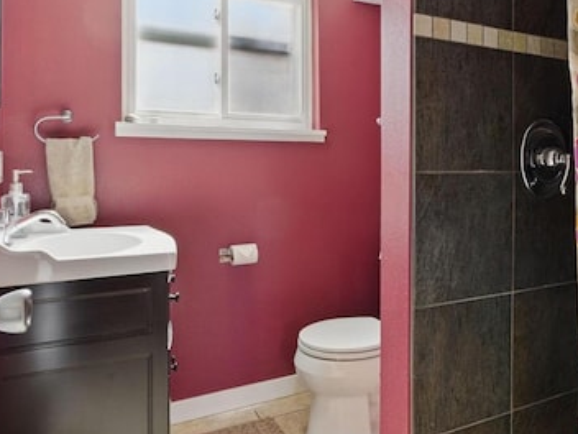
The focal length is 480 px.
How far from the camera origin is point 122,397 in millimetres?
1420

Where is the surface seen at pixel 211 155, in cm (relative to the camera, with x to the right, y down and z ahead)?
(-35, -29, 229)

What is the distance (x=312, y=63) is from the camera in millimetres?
2447

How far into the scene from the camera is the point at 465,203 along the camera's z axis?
1.04 meters

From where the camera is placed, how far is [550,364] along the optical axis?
3.76 feet

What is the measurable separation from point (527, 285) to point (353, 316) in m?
1.55

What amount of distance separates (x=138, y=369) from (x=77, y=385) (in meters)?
0.15

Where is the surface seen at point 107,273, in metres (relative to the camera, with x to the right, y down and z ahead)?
(-0.48, 0.15, 1.37)

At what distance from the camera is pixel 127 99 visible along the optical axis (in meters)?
2.17

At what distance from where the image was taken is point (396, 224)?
40.9 inches

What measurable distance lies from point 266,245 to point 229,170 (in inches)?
16.1

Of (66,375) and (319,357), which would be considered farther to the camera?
(319,357)

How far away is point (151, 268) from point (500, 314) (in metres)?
0.94

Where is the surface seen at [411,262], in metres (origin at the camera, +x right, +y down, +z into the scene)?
(0.26, 0.10, 1.01)

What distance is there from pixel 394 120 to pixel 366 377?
3.88 ft

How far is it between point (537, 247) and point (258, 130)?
149 cm

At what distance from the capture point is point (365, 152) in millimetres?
2561

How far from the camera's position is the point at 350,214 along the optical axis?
2562 millimetres

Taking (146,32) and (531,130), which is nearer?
(531,130)

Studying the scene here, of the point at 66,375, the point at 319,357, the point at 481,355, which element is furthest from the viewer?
the point at 319,357

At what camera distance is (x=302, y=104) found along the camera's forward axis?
2464 mm

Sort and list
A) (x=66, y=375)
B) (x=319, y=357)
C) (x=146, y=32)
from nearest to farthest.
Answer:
(x=66, y=375)
(x=319, y=357)
(x=146, y=32)

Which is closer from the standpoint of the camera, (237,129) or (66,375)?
(66,375)
